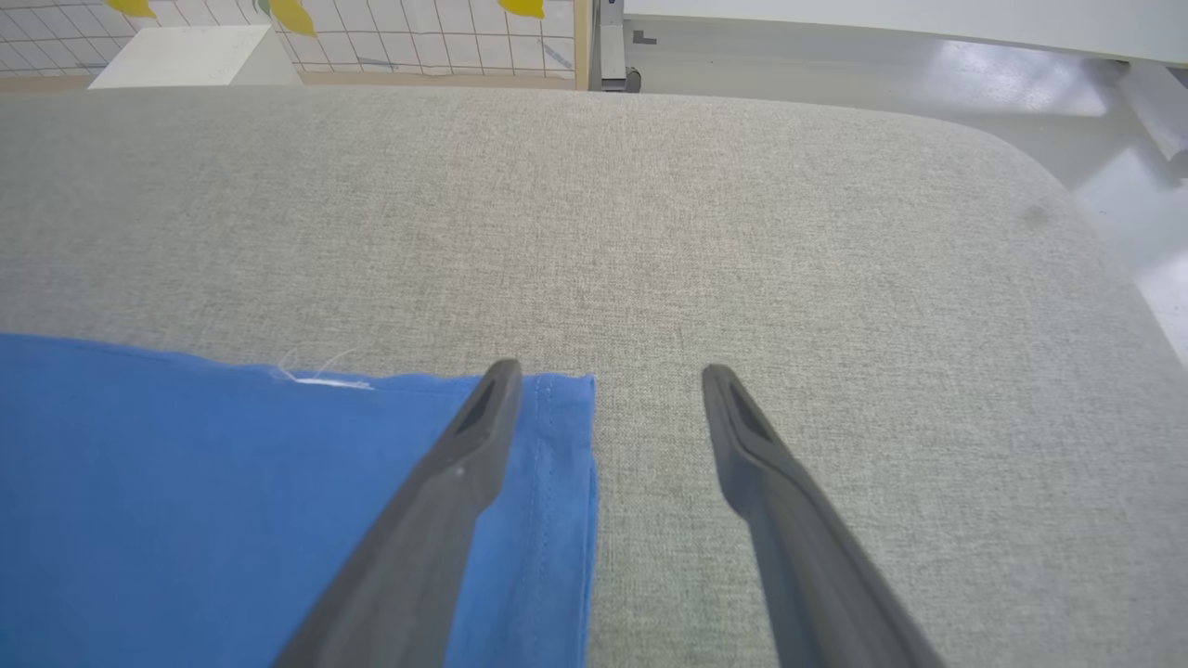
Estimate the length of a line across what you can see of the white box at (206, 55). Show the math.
Actual size ≈ 24.9 cm
Opposite edges: (113, 58), (287, 54)
Apparent size = √((287 − 113)² + (58 − 54)²) = 174 px
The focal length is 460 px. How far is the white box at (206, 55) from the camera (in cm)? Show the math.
Depth = focal length × actual size ÷ apparent size = 460 × 24.9 ÷ 174 = 65.8 cm
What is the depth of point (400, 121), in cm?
24.2
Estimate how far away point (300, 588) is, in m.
0.128
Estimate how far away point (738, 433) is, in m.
0.085
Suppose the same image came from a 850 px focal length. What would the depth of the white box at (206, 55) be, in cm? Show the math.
Depth = focal length × actual size ÷ apparent size = 850 × 24.9 ÷ 174 = 121.6 cm
